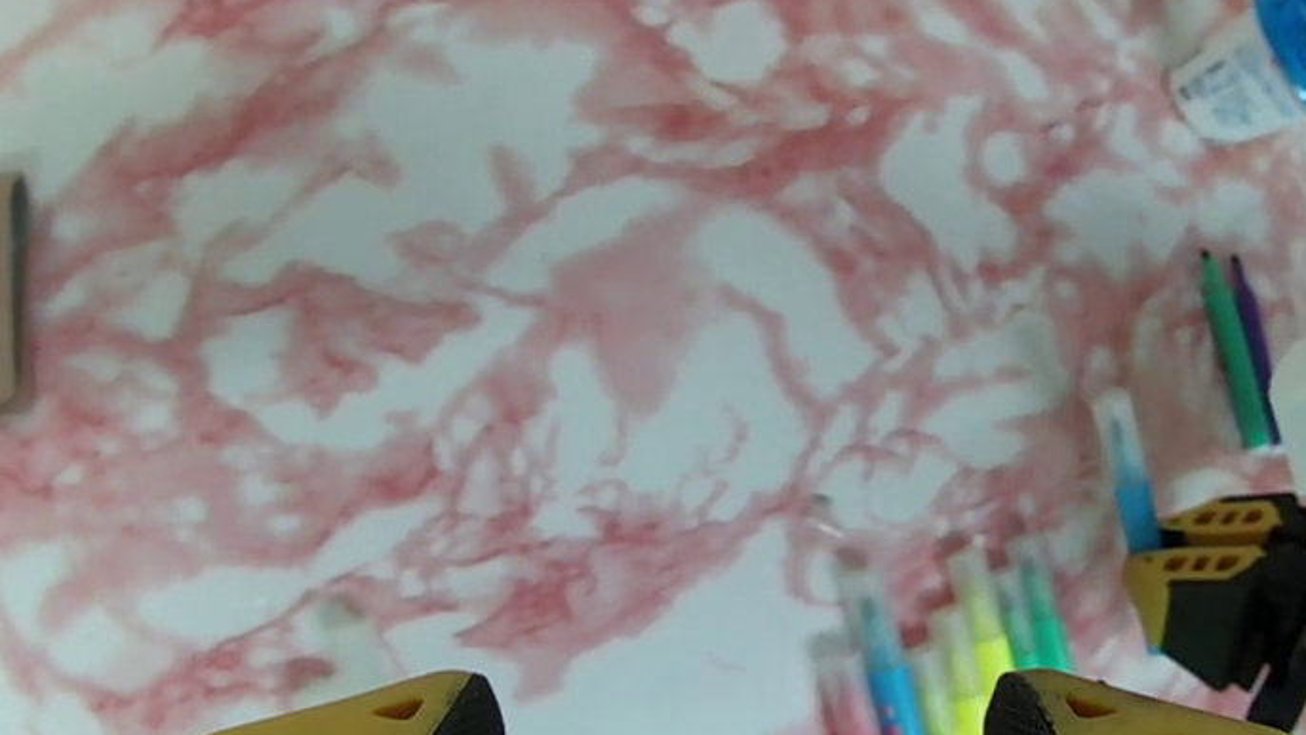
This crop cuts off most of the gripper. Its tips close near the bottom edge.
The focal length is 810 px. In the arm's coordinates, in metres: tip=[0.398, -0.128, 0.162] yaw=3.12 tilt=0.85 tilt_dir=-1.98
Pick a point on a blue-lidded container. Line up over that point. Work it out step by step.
Blue-lidded container: pixel (1276, 67)
Spot straight below the gripper: (547, 617)
Error right in the picture ≈ 0.351 m
Error up in the picture ≈ 0.258 m
Picture right, in the arm's axes = (cos(yaw), sin(yaw)) = (cos(3.12), sin(3.12)) = (-1.000, 0.022)
Picture up, in the arm's axes = (-sin(yaw), cos(yaw)) = (-0.022, -1.000)
Move = error right * picture right + error up * picture up = 0.351 * (-1.000, 0.022) + 0.258 * (-0.022, -1.000) = (-0.357, -0.250) m
Goal = tip + move = (0.398, -0.128) + (-0.357, -0.250) = (0.041, -0.378) m
Length of the move = sqrt((-0.357)^2 + (-0.250)^2) = 0.436 m
Lined up to begin with (within 0.02 m)? 0.436 >= 0.02, so no
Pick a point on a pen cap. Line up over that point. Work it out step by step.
Pen cap: pixel (838, 661)
Spot straight below the gripper: (547, 617)
Error right in the picture ≈ 0.100 m
Error up in the picture ≈ -0.018 m
Picture right, in the arm's axes = (cos(yaw), sin(yaw)) = (cos(3.12), sin(3.12)) = (-1.000, 0.022)
Picture up, in the arm's axes = (-sin(yaw), cos(yaw)) = (-0.022, -1.000)
Move = error right * picture right + error up * picture up = 0.100 * (-1.000, 0.022) + (-0.018) * (-0.022, -1.000) = (-0.100, 0.020) m
Goal = tip + move = (0.398, -0.128) + (-0.100, 0.020) = (0.298, -0.108) m
Length of the move = sqrt((-0.100)^2 + 0.020^2) = 0.102 m
Lined up to begin with (within 0.02 m)? 0.102 >= 0.02, so no
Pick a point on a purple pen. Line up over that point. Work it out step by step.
Purple pen: pixel (1246, 296)
Spot straight below the gripper: (547, 617)
Error right in the picture ≈ 0.385 m
Error up in the picture ≈ 0.150 m
Picture right, in the arm's axes = (cos(yaw), sin(yaw)) = (cos(3.12), sin(3.12)) = (-1.000, 0.022)
Picture up, in the arm's axes = (-sin(yaw), cos(yaw)) = (-0.022, -1.000)
Move = error right * picture right + error up * picture up = 0.385 * (-1.000, 0.022) + 0.150 * (-0.022, -1.000) = (-0.388, -0.142) m
Goal = tip + move = (0.398, -0.128) + (-0.388, -0.142) = (0.010, -0.270) m
Length of the move = sqrt((-0.388)^2 + (-0.142)^2) = 0.413 m
Lined up to begin with (within 0.02 m)? 0.413 >= 0.02, so no
